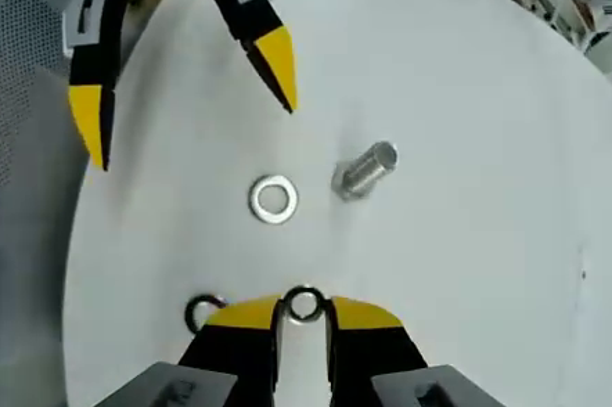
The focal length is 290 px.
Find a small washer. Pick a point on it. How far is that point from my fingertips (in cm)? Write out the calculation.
Where the fingertips would meet: at (299, 305), depth ≈ 12.5 cm
Small washer: at (270, 182), depth ≈ 21.6 cm
Forward = object depth - fingertip depth = 21.6 - 12.5 = 9.1 cm
Right of the fingertips ≈ -1.9 cm
Down from the fingertips ≈ -5.4 cm
Total distance = √(forward² + right² + down²) = √(9.1² + (-1.9)² + (-5.4)²) = 10.8 cm
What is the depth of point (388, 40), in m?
0.273
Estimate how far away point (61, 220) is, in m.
0.211
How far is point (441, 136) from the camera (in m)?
0.249
